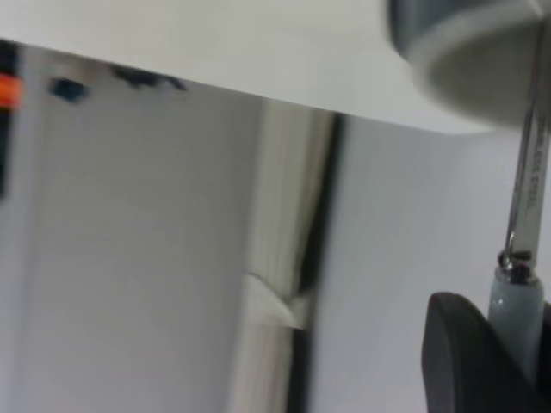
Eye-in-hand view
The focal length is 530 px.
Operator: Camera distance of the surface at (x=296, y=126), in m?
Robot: About 1.23 m.
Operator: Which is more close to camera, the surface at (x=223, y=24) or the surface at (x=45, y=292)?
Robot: The surface at (x=223, y=24).
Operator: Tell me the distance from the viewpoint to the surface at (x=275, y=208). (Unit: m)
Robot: About 1.27 m.
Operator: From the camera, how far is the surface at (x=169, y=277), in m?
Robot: About 1.53 m.
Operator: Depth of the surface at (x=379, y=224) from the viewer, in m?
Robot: About 0.95 m.
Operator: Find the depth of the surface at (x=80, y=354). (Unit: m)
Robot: About 1.51 m.
